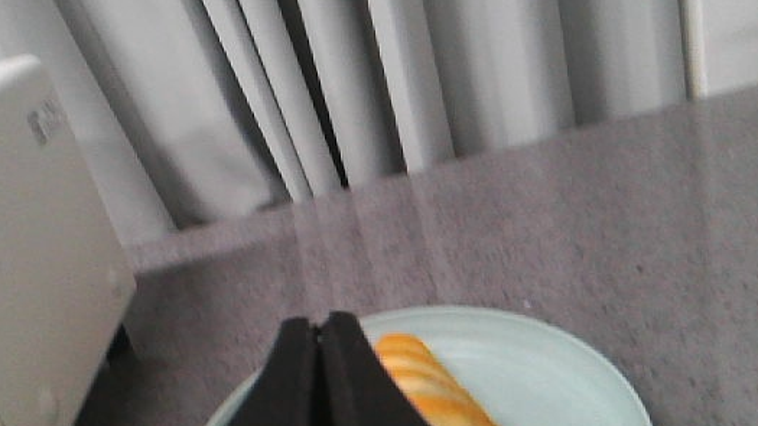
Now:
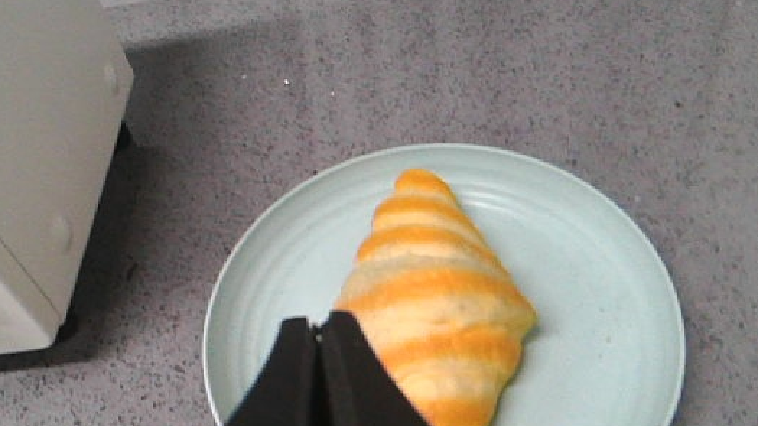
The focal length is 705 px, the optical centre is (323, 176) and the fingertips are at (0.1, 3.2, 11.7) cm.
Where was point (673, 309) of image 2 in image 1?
out of view
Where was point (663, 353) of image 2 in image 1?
out of view
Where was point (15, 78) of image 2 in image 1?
[22, 259]
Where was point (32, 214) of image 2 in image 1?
[21, 380]
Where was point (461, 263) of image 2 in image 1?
[428, 391]
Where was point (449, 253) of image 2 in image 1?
[419, 385]
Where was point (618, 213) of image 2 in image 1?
[592, 354]
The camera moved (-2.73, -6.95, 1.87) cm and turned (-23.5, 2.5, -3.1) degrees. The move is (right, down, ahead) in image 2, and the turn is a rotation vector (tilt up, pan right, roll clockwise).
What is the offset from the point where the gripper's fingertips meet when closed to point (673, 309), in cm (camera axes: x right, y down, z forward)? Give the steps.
In image 1: out of view, so can't triangulate
Depth by eye ≈ 28.0 cm
Right of the camera = (x - centre x) * depth / focal length = (673 - 323) * 28.0 / 705 = 13.9 cm
Down from the camera = (y - centre y) * depth / focal length = (309 - 176) * 28.0 / 705 = 5.3 cm
Offset = (right, down, depth) - fingertips = (13.9, 5.3, 28.0) - (0.1, 3.2, 11.7) = (13.8, 2.1, 16.3) cm
Between the fingers? no
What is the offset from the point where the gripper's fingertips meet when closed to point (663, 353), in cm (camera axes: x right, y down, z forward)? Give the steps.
In image 1: out of view, so can't triangulate
Depth by eye ≈ 27.7 cm
Right of the camera ≈ 13.2 cm
Down from the camera ≈ 6.8 cm
Offset = (right, down, depth) - fingertips = (13.2, 6.8, 27.7) - (0.1, 3.2, 11.7) = (13.1, 3.6, 16.0) cm
Between the fingers? no
